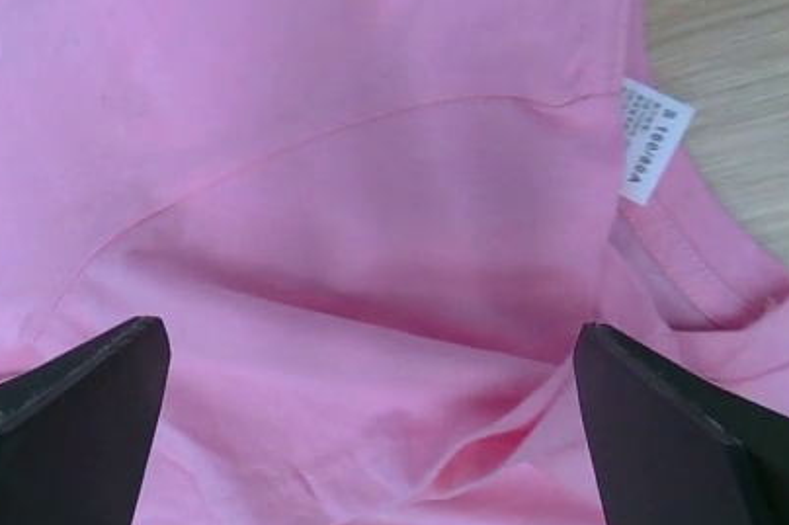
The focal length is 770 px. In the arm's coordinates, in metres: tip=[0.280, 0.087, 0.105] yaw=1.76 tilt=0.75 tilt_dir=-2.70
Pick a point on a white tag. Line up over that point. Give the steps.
White tag: at (657, 121)
Where the gripper would land: (439, 263)
Error right in the picture ~ 0.063 m
Error up in the picture ~ 0.045 m
Picture right, in the arm's axes = (cos(yaw), sin(yaw)) = (cos(1.76), sin(1.76)) = (-0.188, 0.982)
Picture up, in the arm's axes = (-sin(yaw), cos(yaw)) = (-0.982, -0.188)
Move = error right * picture right + error up * picture up = 0.063 * (-0.188, 0.982) + 0.045 * (-0.982, -0.188) = (-0.056, 0.053) m
Goal = tip + move = (0.280, 0.087) + (-0.056, 0.053) = (0.224, 0.140) m
Length of the move = sqrt((-0.056)**2 + 0.053**2) = 0.077 m
Lined up before moving (within 0.02 m)? 0.077 >= 0.02, so no
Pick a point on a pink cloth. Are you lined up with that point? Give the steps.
Pink cloth: at (288, 108)
Where the gripper would land: (439, 263)
Error right in the picture ~ -0.049 m
Error up in the picture ~ 0.048 m
Picture right, in the arm's axes = (cos(yaw), sin(yaw)) = (cos(1.76), sin(1.76)) = (-0.188, 0.982)
Picture up, in the arm's axes = (-sin(yaw), cos(yaw)) = (-0.982, -0.188)
Move = error right * picture right + error up * picture up = -0.049 * (-0.188, 0.982) + 0.048 * (-0.982, -0.188) = (-0.038, -0.057) m
Goal = tip + move = (0.280, 0.087) + (-0.038, -0.057) = (0.242, 0.030) m
Length of the move = sqrt((-0.038)**2 + (-0.057)**2) = 0.069 m
Lined up (within 0.02 m)? 0.069 >= 0.02, so no
